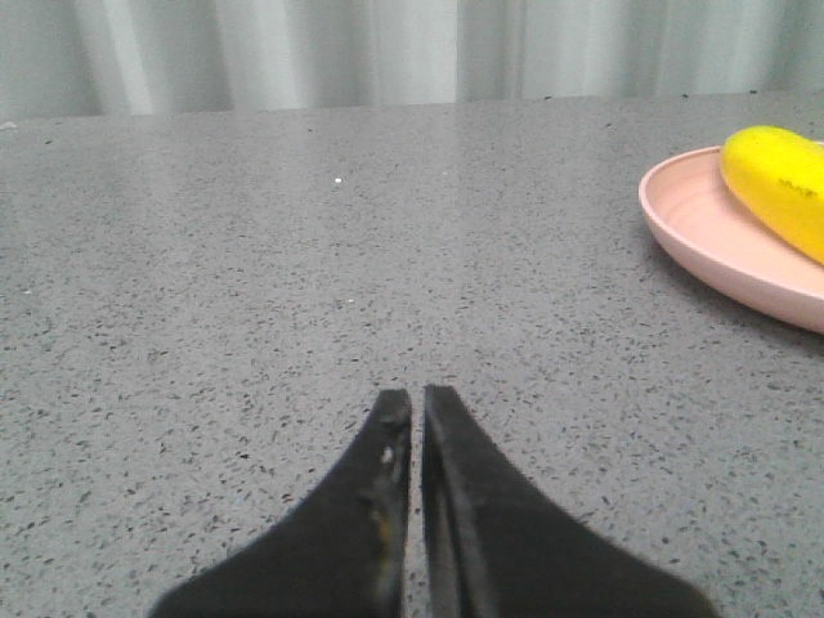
(1) If the pink plate seen at (702, 232) were nudged away from the picture's centre line, which way would it travel, right or left?
Solution: Right.
(2) After exchanging the two side halves of this picture, would the right half contain the part of the pink plate seen at (702, 232)?
Solution: No.
